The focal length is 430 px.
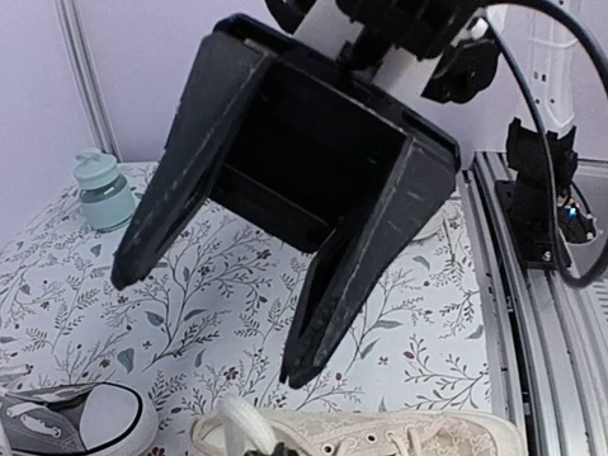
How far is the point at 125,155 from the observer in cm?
87.1

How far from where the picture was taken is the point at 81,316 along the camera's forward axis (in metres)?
0.456

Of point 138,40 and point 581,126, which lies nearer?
point 581,126

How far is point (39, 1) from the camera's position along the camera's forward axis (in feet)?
2.028

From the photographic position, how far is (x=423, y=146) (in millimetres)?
137

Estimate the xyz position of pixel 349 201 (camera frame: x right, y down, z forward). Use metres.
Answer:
(0.016, -0.010, 0.156)

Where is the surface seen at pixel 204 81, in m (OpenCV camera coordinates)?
(-0.027, -0.041, 0.115)

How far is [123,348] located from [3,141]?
1.453 feet

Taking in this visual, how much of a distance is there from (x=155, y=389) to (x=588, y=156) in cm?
78.4

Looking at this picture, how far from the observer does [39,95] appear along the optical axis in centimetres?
65.7

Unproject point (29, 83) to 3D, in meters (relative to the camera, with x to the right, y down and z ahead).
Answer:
(-0.477, -0.263, 0.628)

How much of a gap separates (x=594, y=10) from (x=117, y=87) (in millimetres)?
878

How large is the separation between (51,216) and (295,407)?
1.838ft

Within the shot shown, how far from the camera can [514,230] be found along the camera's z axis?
1.706 feet

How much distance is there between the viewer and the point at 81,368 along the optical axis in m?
0.392

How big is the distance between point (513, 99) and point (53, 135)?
0.830 metres

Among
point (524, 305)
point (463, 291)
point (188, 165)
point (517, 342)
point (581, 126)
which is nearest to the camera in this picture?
point (188, 165)

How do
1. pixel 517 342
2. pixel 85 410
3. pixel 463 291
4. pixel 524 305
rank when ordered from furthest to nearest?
pixel 463 291 → pixel 524 305 → pixel 517 342 → pixel 85 410

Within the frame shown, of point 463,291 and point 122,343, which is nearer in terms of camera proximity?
point 122,343

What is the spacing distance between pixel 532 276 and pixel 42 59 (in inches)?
33.35

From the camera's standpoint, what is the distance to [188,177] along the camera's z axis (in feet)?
0.338

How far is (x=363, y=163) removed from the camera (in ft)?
0.474

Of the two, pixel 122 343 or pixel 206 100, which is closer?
pixel 206 100
